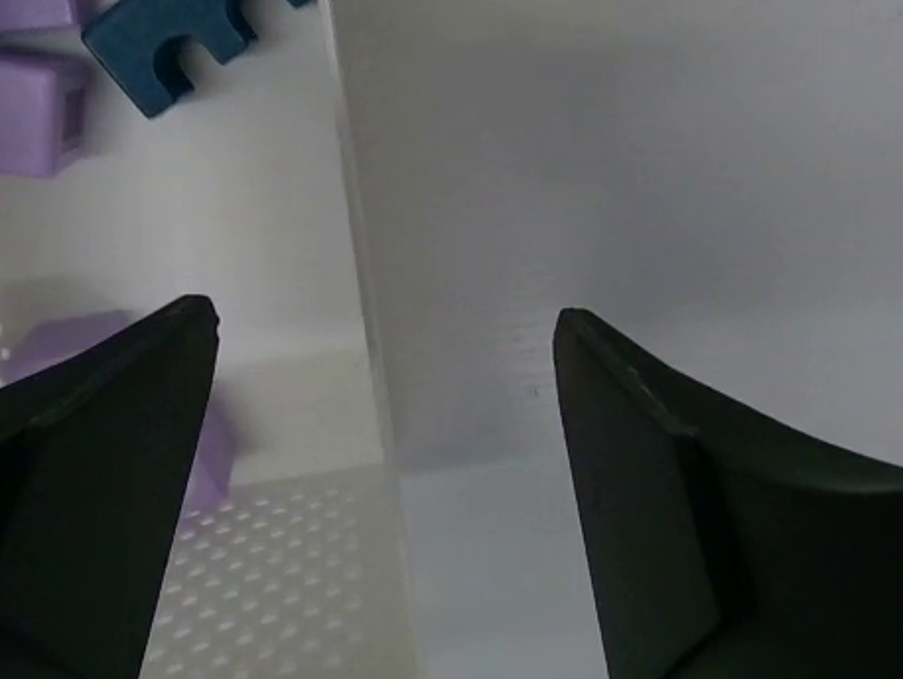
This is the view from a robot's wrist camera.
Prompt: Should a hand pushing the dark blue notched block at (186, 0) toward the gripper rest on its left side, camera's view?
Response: yes

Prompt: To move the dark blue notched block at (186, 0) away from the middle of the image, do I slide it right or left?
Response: left

